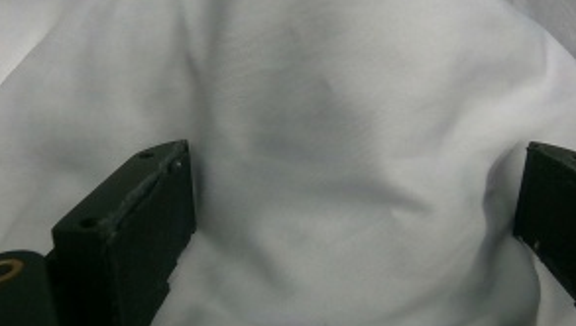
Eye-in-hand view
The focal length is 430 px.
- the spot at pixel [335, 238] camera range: 9.8 centimetres
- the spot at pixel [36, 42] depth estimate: 15.7 centimetres
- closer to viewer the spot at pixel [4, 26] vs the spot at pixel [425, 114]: the spot at pixel [425, 114]
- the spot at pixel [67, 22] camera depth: 14.4 centimetres
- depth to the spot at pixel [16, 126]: 12.7 centimetres
